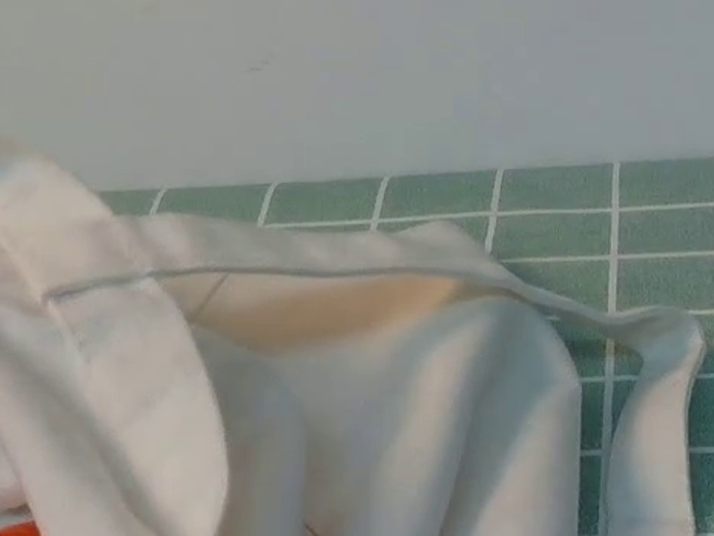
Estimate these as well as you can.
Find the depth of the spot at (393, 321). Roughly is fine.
14 inches

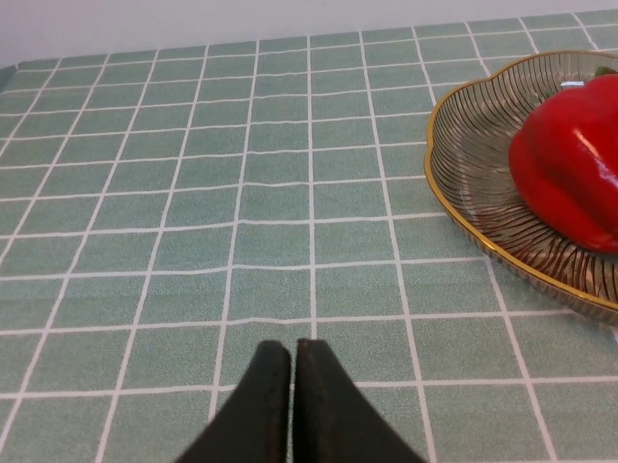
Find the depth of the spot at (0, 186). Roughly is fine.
15 inches

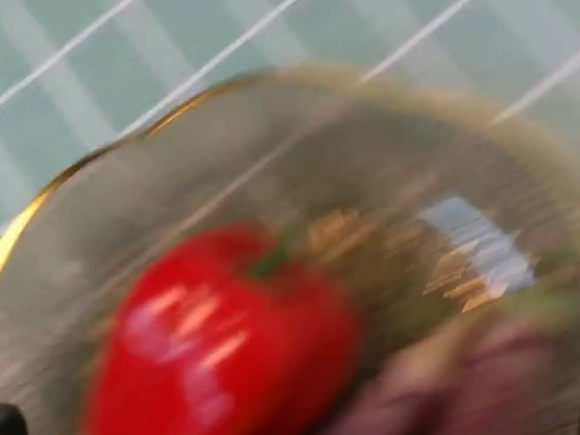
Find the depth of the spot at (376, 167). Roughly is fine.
14 inches

